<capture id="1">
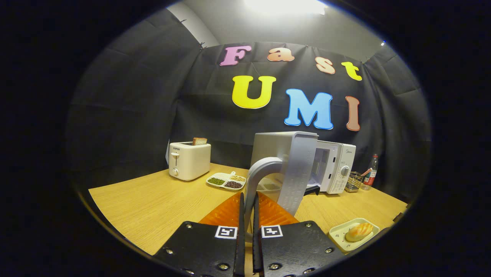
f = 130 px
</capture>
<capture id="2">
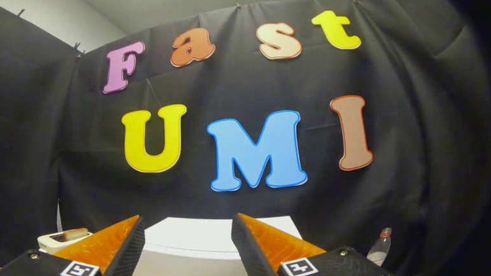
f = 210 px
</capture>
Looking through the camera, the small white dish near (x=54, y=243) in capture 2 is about 0.34 metres away.
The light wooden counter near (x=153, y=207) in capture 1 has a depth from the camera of 0.21 metres.
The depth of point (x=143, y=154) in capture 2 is 0.75 metres.
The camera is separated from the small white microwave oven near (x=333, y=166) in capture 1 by 0.40 metres.
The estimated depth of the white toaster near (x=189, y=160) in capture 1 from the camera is 0.44 metres.
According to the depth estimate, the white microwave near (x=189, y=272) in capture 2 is 0.31 metres from the camera.
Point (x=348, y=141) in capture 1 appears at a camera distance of 0.67 metres.
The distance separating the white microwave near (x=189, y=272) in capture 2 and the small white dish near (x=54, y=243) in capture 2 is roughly 0.43 metres.
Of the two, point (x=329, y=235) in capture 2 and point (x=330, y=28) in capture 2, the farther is point (x=330, y=28) in capture 2.
